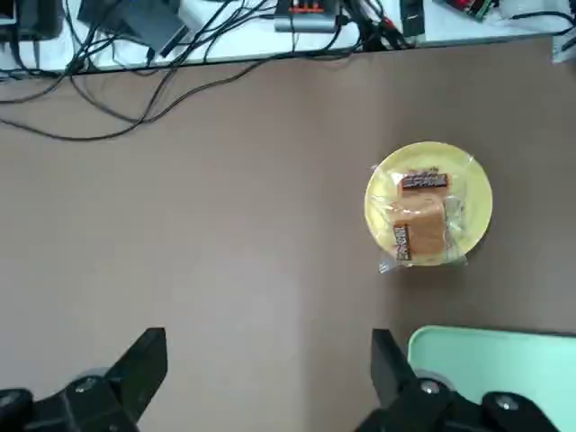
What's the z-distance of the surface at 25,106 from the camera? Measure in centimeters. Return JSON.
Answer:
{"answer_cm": 62.4}
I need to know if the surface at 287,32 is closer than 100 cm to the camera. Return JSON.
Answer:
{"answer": true}
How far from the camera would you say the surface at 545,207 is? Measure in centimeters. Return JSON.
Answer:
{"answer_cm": 52.2}
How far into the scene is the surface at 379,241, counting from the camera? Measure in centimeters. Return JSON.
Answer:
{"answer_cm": 54.0}
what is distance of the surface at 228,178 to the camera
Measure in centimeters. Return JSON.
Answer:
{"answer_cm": 58.1}
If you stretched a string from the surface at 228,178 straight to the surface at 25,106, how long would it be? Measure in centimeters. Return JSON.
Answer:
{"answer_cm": 40.0}
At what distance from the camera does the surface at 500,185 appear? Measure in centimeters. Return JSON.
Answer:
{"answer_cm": 53.0}
